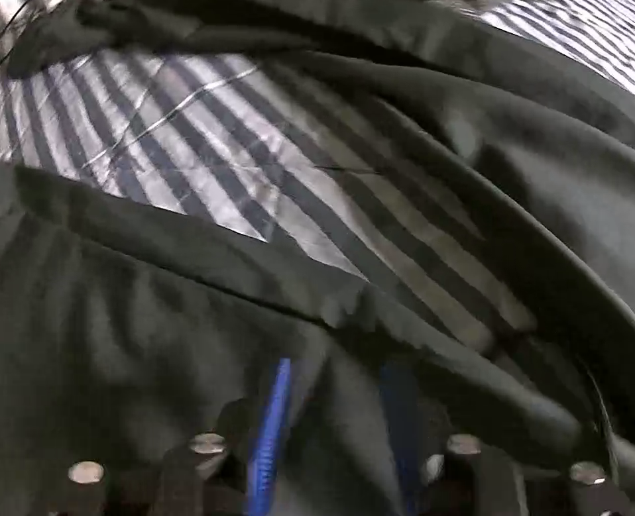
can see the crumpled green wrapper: No
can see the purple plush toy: No
